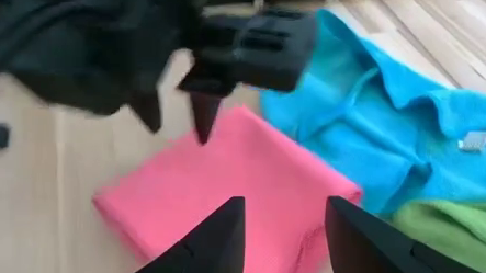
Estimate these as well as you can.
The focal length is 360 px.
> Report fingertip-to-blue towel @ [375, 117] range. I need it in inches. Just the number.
10.4
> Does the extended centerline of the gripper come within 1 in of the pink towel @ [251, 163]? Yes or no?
no
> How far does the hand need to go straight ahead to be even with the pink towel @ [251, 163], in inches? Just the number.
6.2
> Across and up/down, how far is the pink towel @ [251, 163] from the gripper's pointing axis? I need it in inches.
0.6 left / 2.0 down
